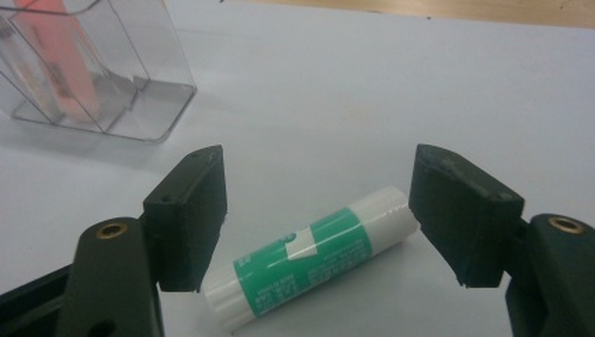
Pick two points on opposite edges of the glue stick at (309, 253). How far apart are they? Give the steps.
Actual size: about 2.4 cm
Edge pixels: (297, 231), (324, 282)
Size in pixels = sqrt((324 - 297)^2 + (282 - 231)^2) = 58 px
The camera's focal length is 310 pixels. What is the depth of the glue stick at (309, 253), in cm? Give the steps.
Depth = focal length * actual size / size in pixels = 310 * 2.4 / 58 = 12.8 cm
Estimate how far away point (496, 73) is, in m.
0.23
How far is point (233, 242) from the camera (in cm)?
15.9
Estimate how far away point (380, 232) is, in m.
0.14
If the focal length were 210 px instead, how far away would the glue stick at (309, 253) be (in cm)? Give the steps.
Depth = focal length * actual size / size in pixels = 210 * 2.4 / 58 = 8.7 cm
